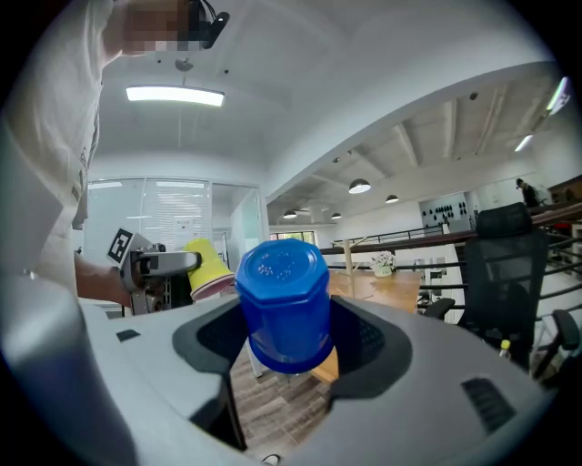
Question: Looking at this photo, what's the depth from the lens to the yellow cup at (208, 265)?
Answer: Approx. 0.17 m

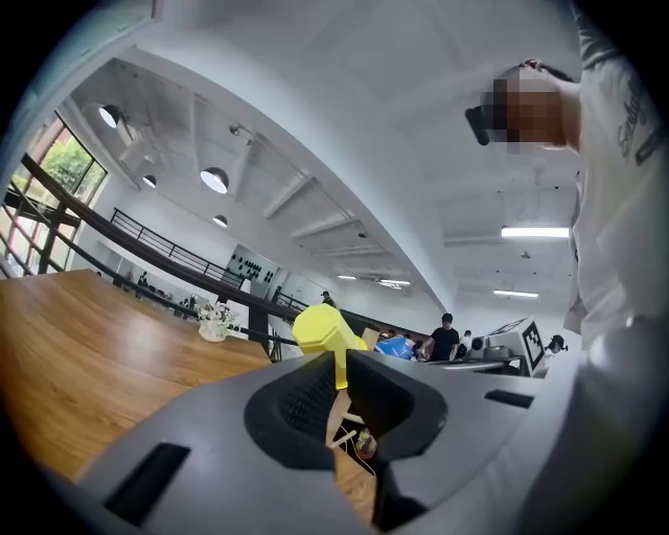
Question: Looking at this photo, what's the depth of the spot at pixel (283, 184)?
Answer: Approx. 3.98 m

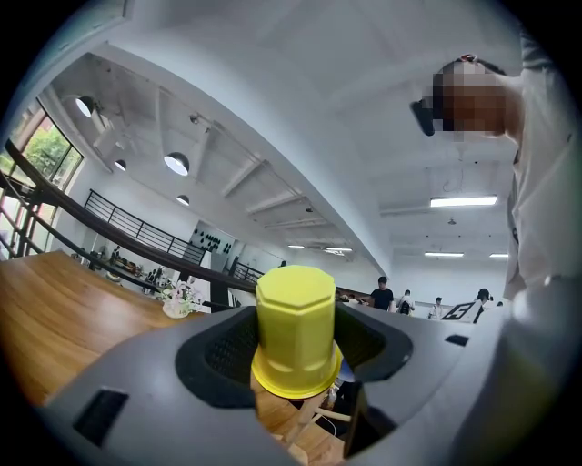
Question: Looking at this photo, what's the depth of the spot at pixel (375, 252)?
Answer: Approx. 3.10 m

